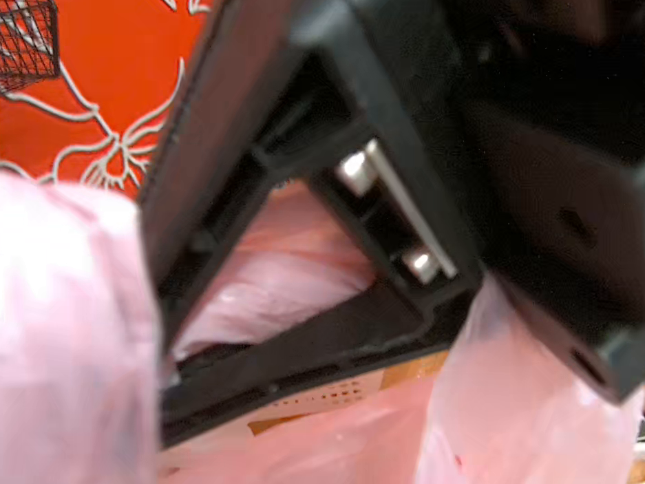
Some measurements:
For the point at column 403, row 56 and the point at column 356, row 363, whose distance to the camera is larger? The point at column 356, row 363.
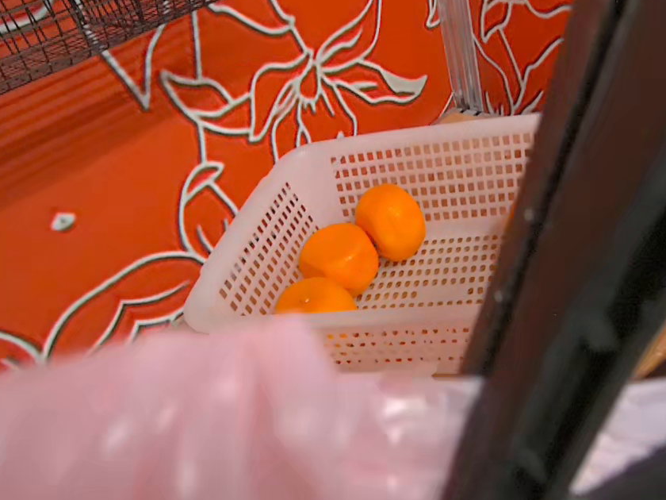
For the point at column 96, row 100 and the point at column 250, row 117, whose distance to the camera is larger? The point at column 250, row 117.
